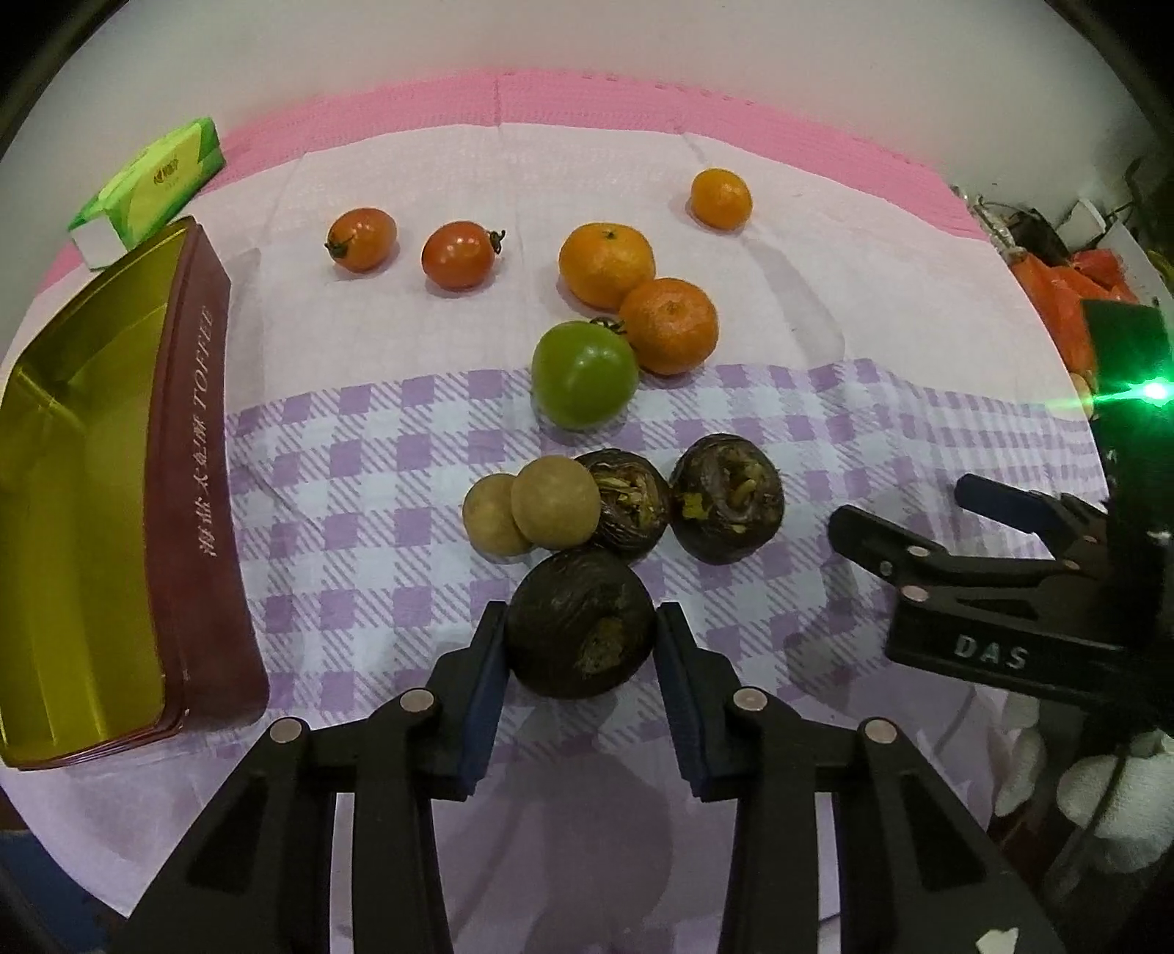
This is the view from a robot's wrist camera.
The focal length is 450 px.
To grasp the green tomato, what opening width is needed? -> Roughly 34 mm
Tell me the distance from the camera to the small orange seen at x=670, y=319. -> Roughly 151 mm
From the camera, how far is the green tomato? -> Roughly 135 mm
